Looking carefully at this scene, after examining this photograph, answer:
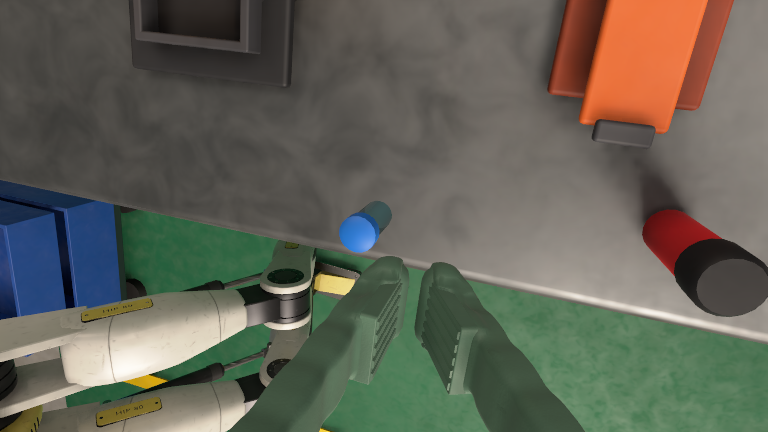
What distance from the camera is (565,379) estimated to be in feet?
4.113

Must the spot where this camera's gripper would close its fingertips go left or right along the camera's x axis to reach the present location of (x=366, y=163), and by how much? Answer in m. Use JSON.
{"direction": "left", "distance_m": 0.026}

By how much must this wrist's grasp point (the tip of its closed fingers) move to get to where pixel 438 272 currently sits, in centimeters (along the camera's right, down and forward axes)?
(0.9, -1.1, -1.6)

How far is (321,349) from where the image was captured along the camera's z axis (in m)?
0.116

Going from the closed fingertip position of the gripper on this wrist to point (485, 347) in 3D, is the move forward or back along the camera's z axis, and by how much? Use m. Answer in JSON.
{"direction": "back", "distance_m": 0.045}

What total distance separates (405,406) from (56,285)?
112.9 centimetres

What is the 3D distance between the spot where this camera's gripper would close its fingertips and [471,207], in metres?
0.209

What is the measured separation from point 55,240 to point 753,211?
1.539m

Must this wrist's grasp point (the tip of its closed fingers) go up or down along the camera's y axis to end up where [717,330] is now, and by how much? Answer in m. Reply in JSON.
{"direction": "down", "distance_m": 0.059}

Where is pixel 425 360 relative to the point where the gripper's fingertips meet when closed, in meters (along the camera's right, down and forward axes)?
(0.119, 0.420, 1.186)

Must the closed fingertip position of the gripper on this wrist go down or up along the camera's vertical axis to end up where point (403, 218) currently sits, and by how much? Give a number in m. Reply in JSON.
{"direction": "up", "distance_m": 0.030}

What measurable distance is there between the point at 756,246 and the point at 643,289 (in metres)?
0.081

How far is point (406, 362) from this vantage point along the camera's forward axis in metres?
1.380

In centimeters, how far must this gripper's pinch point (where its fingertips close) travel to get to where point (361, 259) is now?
115.8

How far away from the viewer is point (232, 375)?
1.591m

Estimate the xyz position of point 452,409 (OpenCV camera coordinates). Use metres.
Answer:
(0.218, 0.615, 1.381)

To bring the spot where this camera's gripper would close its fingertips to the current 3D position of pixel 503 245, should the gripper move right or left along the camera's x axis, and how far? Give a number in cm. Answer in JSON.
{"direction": "right", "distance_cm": 9.1}

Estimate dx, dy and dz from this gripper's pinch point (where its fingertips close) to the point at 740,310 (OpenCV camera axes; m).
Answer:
(0.187, 0.021, 0.067)

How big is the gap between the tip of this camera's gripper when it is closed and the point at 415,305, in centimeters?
117.2

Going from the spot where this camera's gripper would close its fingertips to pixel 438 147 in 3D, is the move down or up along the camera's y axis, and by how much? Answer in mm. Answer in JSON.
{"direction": "up", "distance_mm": 89}
